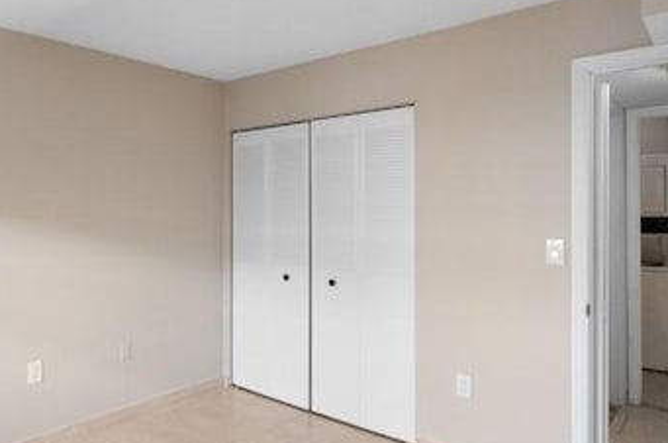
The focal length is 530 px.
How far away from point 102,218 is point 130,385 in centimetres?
109

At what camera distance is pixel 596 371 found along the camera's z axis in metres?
2.74

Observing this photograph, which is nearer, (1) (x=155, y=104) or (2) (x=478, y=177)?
(2) (x=478, y=177)

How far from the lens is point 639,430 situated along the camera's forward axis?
143 inches

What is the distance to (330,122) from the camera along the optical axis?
3443 mm

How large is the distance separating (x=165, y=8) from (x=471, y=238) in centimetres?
193

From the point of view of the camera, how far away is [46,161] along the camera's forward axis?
9.09 feet

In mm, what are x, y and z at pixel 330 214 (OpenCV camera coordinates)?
(-56, -46, 3475)

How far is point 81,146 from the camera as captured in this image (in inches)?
117

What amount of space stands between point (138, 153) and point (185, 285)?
0.98 meters

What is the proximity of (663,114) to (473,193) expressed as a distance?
198 centimetres

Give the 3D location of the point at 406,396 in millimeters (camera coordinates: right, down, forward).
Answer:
(372, 987, 3165)

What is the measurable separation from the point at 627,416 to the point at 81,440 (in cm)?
343

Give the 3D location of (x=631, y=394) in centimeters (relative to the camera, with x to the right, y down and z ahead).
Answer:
(197, 119, 416)

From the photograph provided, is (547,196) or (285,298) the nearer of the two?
(547,196)

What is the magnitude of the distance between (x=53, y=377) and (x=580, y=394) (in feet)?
8.78

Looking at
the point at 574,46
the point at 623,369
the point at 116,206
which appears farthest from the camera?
the point at 623,369

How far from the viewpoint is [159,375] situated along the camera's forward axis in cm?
345

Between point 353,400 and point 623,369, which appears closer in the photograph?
point 353,400

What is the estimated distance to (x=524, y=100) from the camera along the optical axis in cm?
280

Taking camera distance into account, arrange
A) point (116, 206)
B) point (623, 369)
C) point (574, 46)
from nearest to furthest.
point (574, 46) → point (116, 206) → point (623, 369)

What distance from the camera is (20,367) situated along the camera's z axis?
266 centimetres

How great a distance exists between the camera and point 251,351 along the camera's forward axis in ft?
12.7
